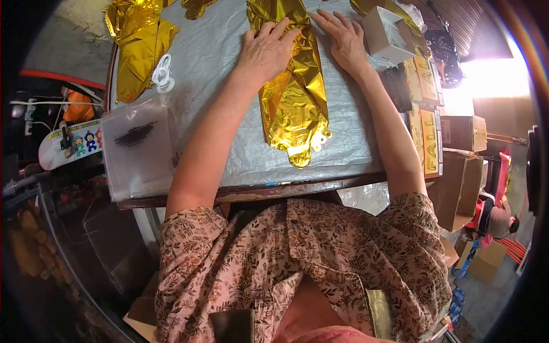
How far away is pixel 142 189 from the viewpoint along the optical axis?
311 millimetres

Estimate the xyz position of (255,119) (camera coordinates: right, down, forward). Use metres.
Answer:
(-0.027, -0.095, 0.316)

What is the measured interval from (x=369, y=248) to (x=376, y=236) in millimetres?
51

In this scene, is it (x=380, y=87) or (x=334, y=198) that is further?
(x=334, y=198)

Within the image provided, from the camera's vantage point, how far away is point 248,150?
0.324 metres

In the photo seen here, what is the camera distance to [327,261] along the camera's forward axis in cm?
21.6

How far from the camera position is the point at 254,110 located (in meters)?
0.314

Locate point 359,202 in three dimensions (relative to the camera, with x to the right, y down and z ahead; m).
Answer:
(0.651, 0.233, 1.162)

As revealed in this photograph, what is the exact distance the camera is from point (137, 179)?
306 millimetres

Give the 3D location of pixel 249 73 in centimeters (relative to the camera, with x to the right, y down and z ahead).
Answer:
(-3.3, -15.4, 24.6)

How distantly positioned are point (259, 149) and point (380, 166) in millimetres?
267

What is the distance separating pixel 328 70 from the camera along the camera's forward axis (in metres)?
0.307

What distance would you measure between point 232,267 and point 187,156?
17.5cm

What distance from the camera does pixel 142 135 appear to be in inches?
11.73

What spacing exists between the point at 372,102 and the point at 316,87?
0.115 m

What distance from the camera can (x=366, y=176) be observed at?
0.336 meters

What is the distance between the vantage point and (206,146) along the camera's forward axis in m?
0.245

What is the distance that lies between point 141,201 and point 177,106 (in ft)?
0.740

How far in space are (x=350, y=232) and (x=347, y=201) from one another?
0.998m
